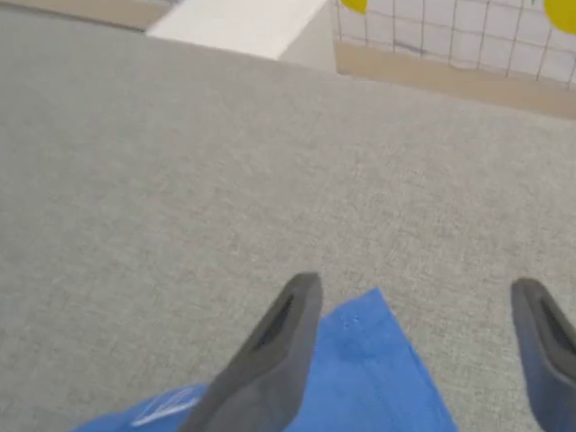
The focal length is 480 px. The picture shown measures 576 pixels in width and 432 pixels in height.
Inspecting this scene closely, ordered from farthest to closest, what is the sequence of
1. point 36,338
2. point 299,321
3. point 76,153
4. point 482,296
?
point 76,153
point 36,338
point 482,296
point 299,321

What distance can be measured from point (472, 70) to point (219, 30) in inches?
16.03

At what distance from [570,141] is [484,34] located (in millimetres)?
544

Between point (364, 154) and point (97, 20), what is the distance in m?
1.042

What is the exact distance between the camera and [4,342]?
21.5 cm

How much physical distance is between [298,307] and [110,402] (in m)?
0.123

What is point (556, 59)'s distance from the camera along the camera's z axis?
68.8cm

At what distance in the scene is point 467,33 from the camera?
2.406 ft

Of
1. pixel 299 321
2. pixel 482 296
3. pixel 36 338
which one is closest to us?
pixel 299 321

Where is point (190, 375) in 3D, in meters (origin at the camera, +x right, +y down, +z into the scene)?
(-0.036, 0.061, 0.192)

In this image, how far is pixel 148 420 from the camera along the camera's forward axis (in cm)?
17.7

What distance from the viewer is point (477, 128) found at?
27.0 cm

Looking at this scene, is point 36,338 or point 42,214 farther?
point 42,214

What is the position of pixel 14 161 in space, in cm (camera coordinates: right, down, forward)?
(-14.1, -2.8, 29.0)

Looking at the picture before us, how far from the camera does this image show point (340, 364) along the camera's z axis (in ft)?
0.600

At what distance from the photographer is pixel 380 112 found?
0.288 metres

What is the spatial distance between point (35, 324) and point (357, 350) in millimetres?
131

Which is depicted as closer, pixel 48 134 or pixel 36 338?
pixel 36 338

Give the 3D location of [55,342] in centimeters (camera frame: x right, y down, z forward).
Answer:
(-9.0, 5.0, 21.1)

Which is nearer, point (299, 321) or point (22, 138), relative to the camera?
point (299, 321)

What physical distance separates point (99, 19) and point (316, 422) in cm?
114.2

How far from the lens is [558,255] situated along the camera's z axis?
0.656 ft

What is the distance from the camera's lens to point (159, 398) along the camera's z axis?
185 mm
